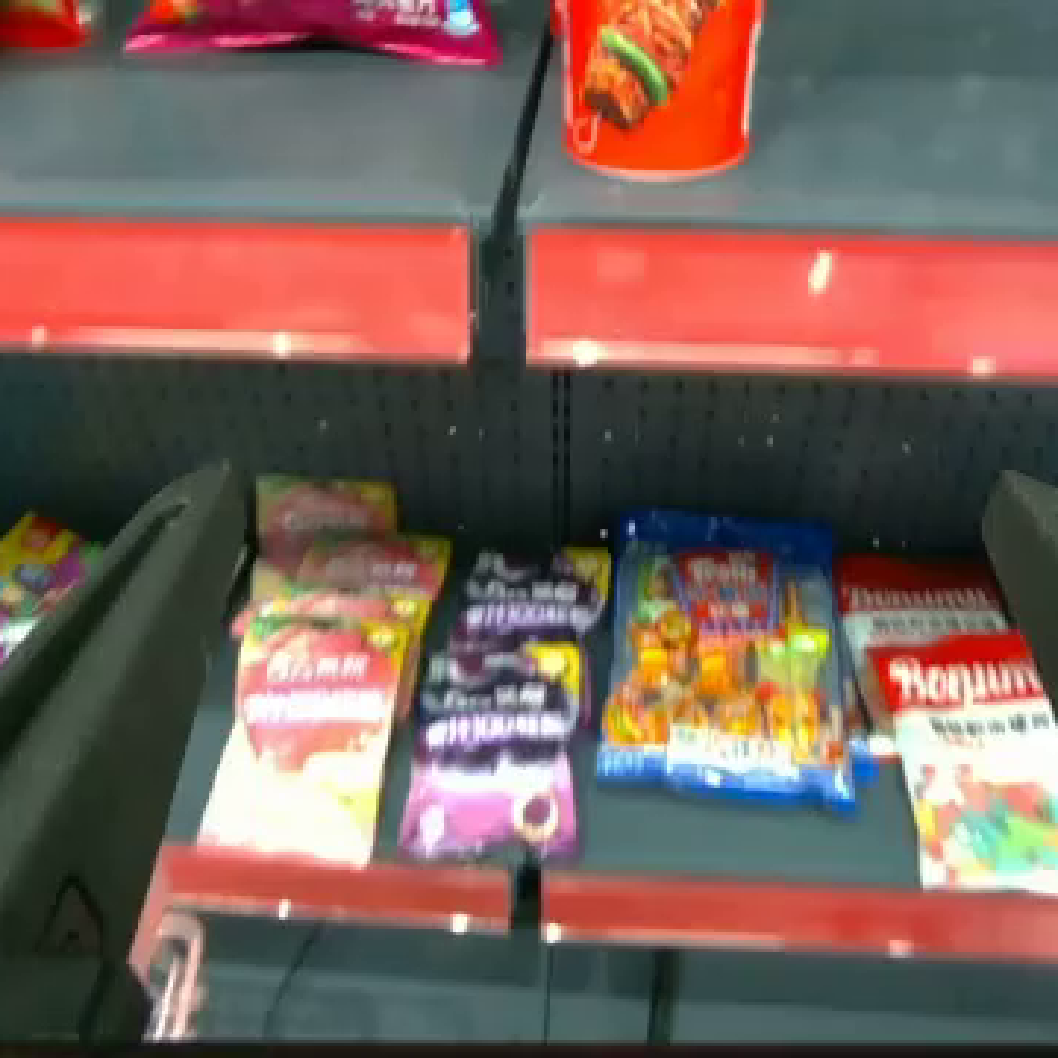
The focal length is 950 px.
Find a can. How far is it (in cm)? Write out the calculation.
Pixel: (656, 54)
Edges: (565, 89), (750, 89)
Apparent size = 750 - 565 = 185 px
Actual size ≈ 6.1 cm
Distance = focal length · actual size / apparent size = 950 · 6.1 / 185 = 31.3 cm
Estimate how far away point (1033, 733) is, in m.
0.598
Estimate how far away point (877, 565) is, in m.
0.761
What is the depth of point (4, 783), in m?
0.079
